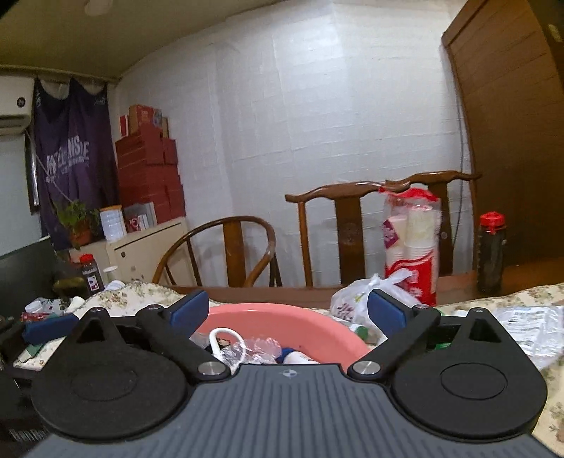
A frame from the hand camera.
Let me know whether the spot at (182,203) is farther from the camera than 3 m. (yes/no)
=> No.
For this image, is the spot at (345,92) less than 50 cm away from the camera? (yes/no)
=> No.
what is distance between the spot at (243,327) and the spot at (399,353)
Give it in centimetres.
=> 35.2 cm.
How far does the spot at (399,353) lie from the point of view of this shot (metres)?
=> 0.061 m.
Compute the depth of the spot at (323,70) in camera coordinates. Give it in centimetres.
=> 124.3 cm.
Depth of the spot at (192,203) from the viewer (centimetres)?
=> 164.7 cm.
